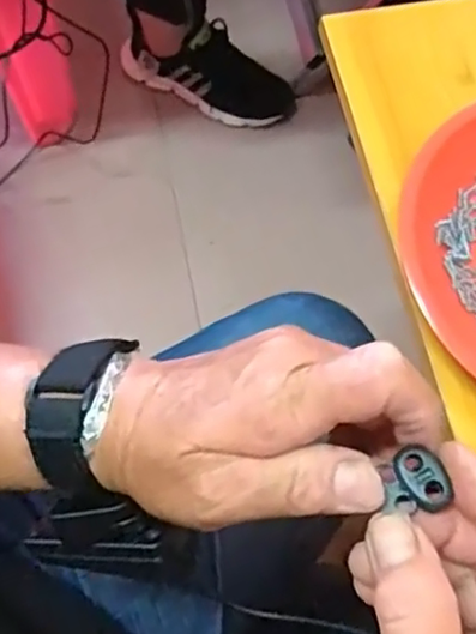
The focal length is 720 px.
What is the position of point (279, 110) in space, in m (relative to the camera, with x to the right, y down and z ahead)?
(0.059, -0.291, 0.989)

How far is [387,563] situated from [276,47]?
1.042 metres

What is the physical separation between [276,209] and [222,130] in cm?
13.9

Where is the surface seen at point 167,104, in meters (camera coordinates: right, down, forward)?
(-0.099, -0.301, 0.994)

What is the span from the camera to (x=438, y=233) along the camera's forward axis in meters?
0.388

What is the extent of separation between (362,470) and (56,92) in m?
0.825

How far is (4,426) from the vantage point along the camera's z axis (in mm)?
283

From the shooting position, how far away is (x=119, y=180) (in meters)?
0.960

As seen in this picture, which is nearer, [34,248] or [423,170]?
[423,170]

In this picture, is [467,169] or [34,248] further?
[34,248]

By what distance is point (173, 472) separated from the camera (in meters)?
0.243

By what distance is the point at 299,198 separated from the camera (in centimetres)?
96.8

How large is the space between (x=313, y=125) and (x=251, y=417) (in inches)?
31.92

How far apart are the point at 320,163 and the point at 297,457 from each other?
776 mm

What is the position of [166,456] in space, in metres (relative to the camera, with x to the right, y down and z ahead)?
(-0.024, 0.045, 0.243)

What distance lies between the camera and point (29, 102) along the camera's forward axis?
91.6 centimetres

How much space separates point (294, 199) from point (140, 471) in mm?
754

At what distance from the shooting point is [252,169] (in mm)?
985

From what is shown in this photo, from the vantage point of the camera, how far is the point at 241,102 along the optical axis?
0.983 meters

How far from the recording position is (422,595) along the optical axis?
213 millimetres

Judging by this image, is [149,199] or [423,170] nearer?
[423,170]
